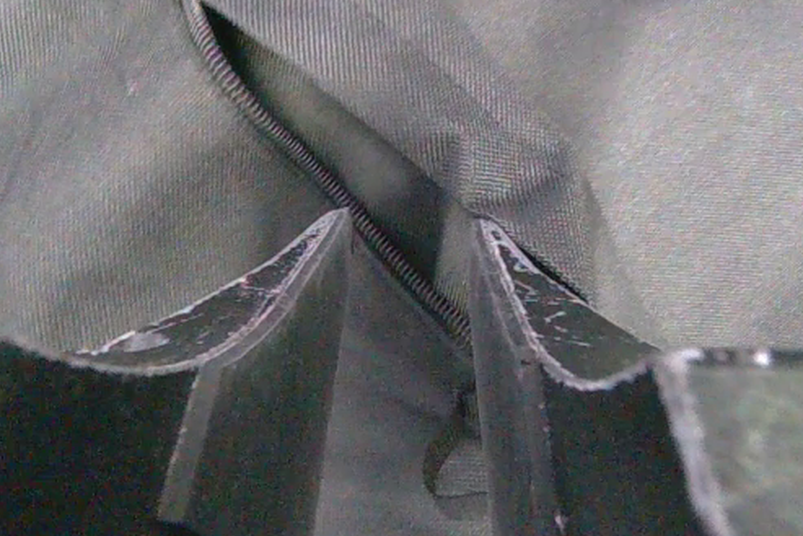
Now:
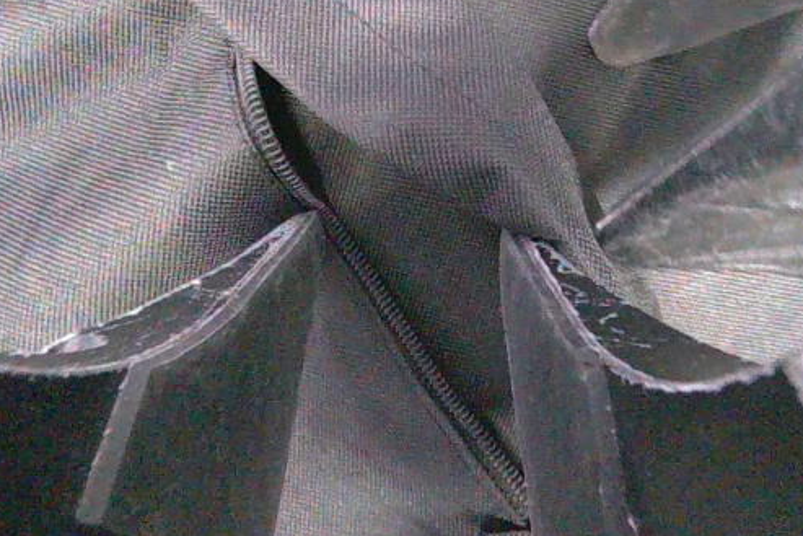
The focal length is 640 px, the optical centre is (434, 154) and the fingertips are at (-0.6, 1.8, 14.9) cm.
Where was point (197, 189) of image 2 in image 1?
[163, 120]
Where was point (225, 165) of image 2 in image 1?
[185, 95]
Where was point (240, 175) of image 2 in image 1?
[200, 103]
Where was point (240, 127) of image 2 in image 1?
[194, 61]
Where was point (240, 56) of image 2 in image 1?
out of view
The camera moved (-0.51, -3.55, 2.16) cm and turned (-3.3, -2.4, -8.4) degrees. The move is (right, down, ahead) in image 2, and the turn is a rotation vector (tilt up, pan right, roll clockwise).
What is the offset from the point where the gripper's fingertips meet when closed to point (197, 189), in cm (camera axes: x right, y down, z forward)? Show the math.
In image 1: (163, 120)
Lens distortion: small
With the camera's turn undone = (163, 120) rotated by (3.3, 2.4, 8.4) degrees = (203, 47)
Disparity in y = 47 − 189 = -142 px
Pixels from centre = 47 − 154 = -107 px
Depth = (focal length × move down − pixels from centre × move ahead) / disparity = (640 × (-3.55) − (-107) × 2.16) / (-142) = (-2272 − (-231.12)) / (-142) = -2040.88 / (-142) = 14.4 cm
Right of the camera = (x − centre x) × depth / focal length = (197 − 434) × 14.4 / 640 = -5.3 cm
Down from the camera = (y − centre y) × depth / focal length = (189 − 154) × 14.4 / 640 = 0.8 cm
From the fingertips = (right, down, depth) − fingertips = (-5.3, 0.8, 14.4) − (-0.6, 1.8, 14.9) = (-4.7, -1.0, -0.5) cm
Would the fingertips close on that exact spot? maybe
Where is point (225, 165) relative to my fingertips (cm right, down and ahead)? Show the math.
In image 1: (185, 95)
Lens distortion: small
With the camera's turn undone = (185, 95) rotated by (3.3, 2.4, 8.4) degrees = (227, 25)
Disparity in y = 25 − 165 = -140 px
Pixels from centre = 25 − 154 = -129 px
Depth = (focal length × move down − pixels from centre × move ahead) / disparity = (640 × (-3.55) − (-129) × 2.16) / (-140) = (-2272 − (-278.64)) / (-140) = -1993.36 / (-140) = 14.2 cm
Right of the camera = (x − centre x) × depth / focal length = (225 − 434) × 14.2 / 640 = -4.6 cm
Down from the camera = (y − centre y) × depth / focal length = (165 − 154) × 14.2 / 640 = 0.2 cm
From the fingertips = (right, down, depth) − fingertips = (-4.6, 0.2, 14.2) − (-0.6, 1.8, 14.9) = (-4.0, -1.6, -0.7) cm
Would the fingertips close on that exact spot? maybe
